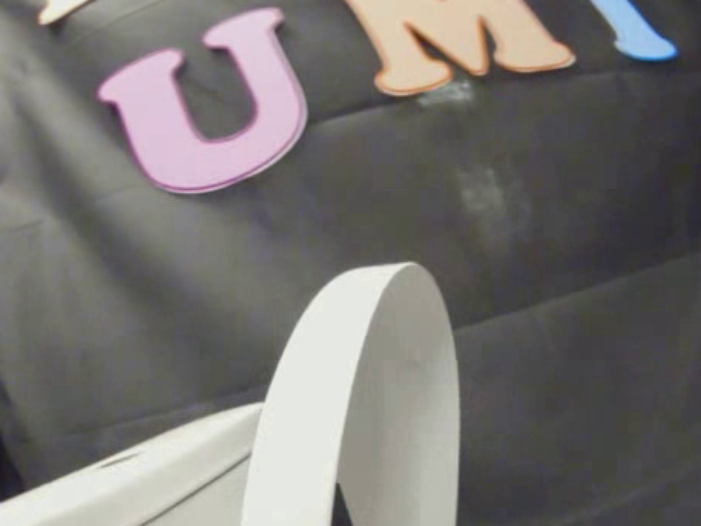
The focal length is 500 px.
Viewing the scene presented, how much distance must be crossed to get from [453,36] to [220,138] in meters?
0.383

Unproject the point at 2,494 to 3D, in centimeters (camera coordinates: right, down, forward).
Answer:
(-51.4, 36.0, 52.9)

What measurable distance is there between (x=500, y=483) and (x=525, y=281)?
322 millimetres

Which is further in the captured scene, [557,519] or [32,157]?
[32,157]

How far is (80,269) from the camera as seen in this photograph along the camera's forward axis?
67.5 cm

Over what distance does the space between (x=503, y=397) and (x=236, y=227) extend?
0.449 meters

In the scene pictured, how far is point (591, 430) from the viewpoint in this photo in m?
0.624

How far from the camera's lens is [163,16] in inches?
27.51

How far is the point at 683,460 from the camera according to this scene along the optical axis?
2.006ft

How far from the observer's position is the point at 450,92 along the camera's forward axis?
0.671 meters

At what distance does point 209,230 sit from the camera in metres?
0.681

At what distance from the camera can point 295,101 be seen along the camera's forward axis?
2.227 feet

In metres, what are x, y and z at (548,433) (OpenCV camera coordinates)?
(0.282, 0.256, 0.624)

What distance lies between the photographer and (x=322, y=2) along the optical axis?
0.679 metres

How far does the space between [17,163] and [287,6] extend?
51.6cm

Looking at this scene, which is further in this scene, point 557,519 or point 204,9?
point 204,9

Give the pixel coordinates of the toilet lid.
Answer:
(367, 410)
